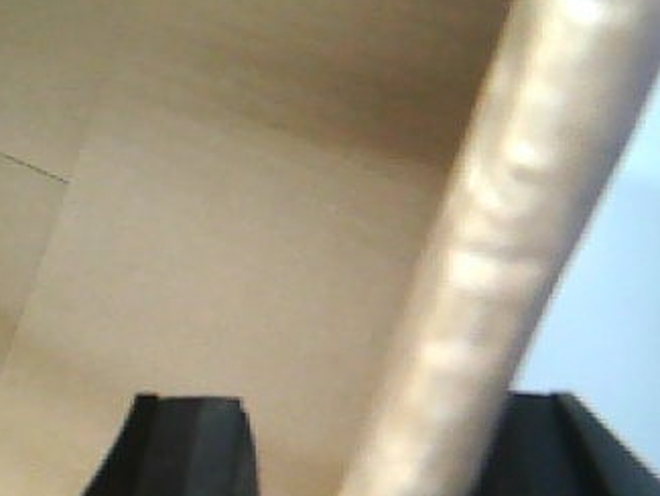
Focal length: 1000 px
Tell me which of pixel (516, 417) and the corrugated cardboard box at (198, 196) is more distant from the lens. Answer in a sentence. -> Measured from the camera, the farther of pixel (516, 417) and the corrugated cardboard box at (198, 196) is the corrugated cardboard box at (198, 196).
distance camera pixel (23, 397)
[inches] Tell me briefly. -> The depth of pixel (23, 397) is 13.3 in.
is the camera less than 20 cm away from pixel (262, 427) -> No.
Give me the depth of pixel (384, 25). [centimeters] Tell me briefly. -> Pixel (384, 25) has a depth from the camera of 29.9 cm.
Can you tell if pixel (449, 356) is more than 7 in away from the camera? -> No.
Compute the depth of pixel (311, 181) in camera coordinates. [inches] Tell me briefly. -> The range from the camera to pixel (311, 181) is 12.3 in.
